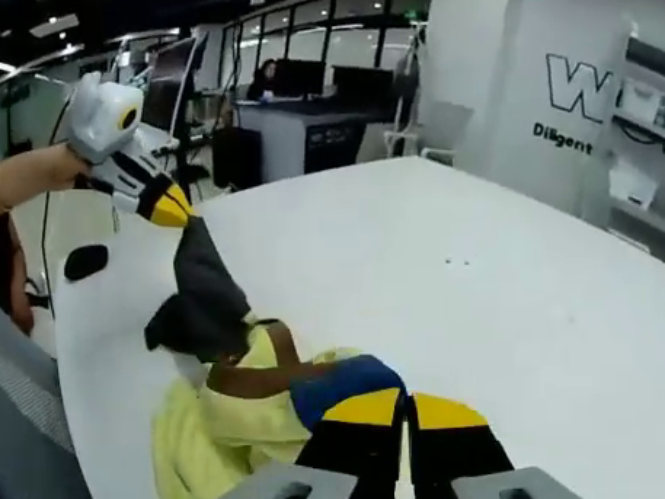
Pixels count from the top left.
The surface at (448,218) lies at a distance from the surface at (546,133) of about 2096 mm.
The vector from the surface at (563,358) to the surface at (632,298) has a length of 313 mm.
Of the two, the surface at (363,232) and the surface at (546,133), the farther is the surface at (546,133).
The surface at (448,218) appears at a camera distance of 635 mm.
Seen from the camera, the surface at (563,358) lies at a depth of 293 mm.
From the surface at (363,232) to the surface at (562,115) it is 2323 mm.
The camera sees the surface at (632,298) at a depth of 386 mm.
